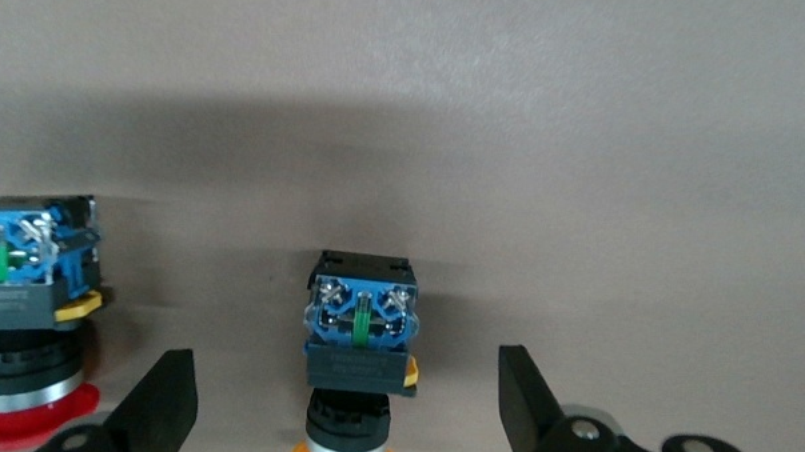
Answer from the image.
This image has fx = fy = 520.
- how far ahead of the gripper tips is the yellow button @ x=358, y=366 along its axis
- 9 mm
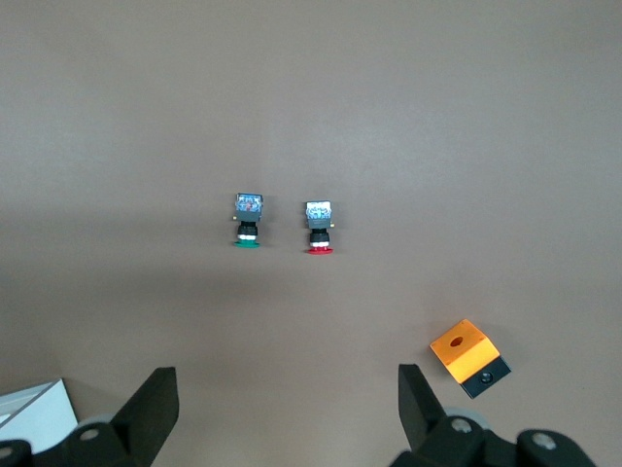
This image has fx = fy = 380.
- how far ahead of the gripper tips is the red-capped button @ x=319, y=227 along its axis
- 390 mm
